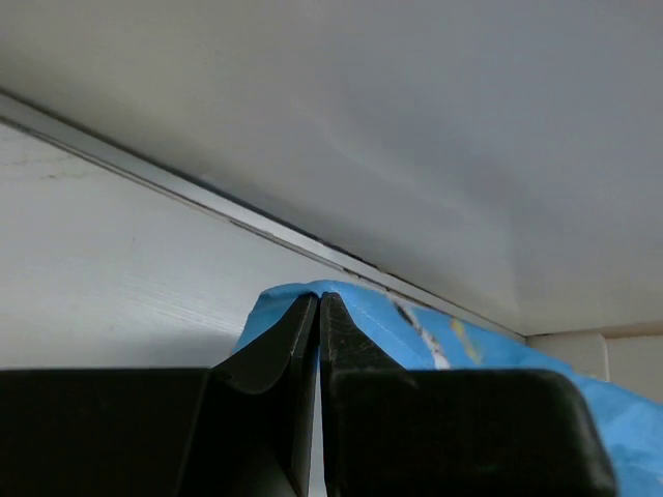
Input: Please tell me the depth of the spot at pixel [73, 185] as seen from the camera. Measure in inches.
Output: About 16.1 inches.
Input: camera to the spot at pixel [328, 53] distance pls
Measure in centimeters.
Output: About 29.6 centimeters.
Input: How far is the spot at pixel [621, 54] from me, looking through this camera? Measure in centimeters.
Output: The camera is 26.2 centimeters from the spot at pixel [621, 54].
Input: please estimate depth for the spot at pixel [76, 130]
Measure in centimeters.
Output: It's roughly 42.0 centimeters from the lens.
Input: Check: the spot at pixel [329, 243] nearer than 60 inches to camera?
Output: yes
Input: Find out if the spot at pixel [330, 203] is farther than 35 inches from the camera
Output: no
